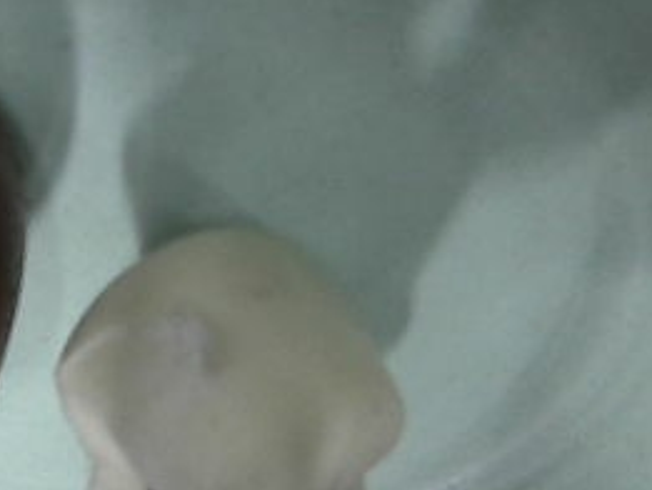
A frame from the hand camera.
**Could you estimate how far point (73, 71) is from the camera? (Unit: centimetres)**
13.8 centimetres

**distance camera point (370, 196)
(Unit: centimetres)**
15.8 centimetres

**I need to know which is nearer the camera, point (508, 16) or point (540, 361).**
point (508, 16)

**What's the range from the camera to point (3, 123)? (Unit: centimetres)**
13.8 centimetres

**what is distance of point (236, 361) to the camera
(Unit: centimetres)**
14.6 centimetres

